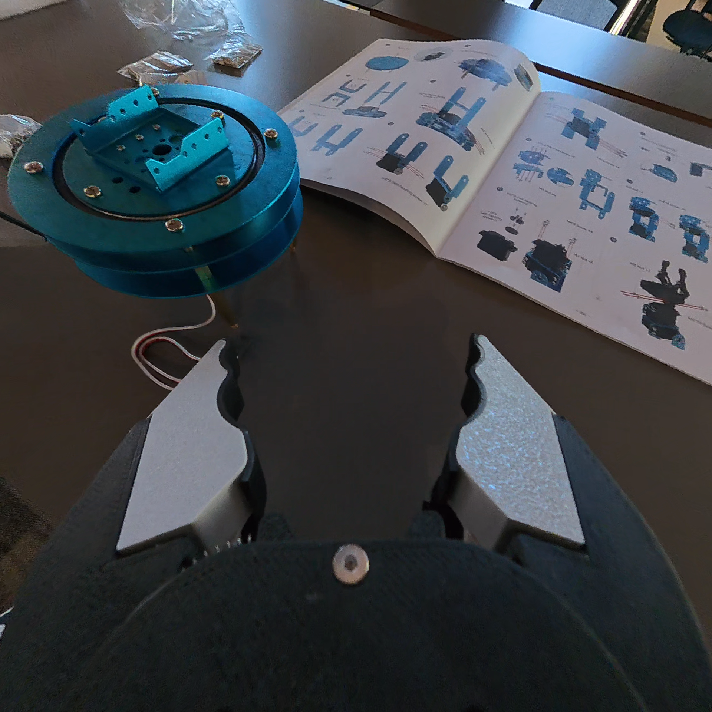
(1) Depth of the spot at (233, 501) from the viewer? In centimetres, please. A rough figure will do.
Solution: 7
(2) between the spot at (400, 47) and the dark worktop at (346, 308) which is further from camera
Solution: spot at (400, 47)
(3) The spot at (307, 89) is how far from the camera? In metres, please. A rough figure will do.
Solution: 0.31
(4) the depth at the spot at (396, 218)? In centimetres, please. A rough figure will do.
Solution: 21
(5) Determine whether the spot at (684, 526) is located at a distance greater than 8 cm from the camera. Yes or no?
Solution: Yes
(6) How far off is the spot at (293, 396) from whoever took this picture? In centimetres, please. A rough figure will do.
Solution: 17
